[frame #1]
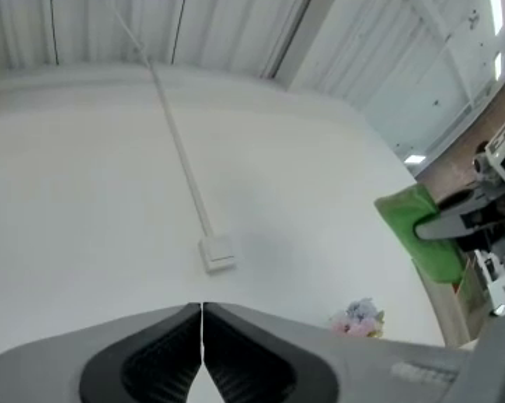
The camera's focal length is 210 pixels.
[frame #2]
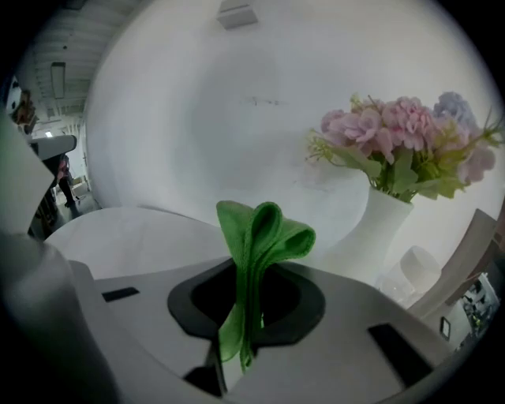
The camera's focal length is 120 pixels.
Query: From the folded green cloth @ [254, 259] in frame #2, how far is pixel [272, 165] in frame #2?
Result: Straight line: 0.193 m.
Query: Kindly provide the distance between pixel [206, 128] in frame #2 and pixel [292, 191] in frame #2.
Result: Just about 0.233 m.
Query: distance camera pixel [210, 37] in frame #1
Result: Looks like 1.138 m.
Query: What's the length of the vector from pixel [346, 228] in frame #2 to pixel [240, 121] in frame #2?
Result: About 0.318 m.
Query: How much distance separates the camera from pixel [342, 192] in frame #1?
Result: 1.056 m from the camera.
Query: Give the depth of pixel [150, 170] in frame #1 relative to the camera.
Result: Roughly 0.637 m from the viewpoint.
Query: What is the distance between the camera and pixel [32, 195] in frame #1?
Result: Roughly 0.404 m.
